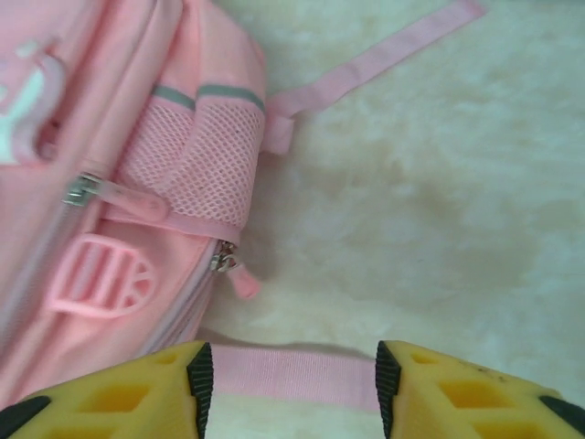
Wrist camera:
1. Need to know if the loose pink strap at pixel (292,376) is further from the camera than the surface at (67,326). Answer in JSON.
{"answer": true}
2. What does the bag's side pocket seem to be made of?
Pink mesh fabric
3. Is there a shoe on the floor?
No, there is no shoe on the floor.
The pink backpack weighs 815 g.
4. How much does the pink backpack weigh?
The pink backpack weighs 815 g.
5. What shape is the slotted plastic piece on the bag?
Rounded, with parallel slots
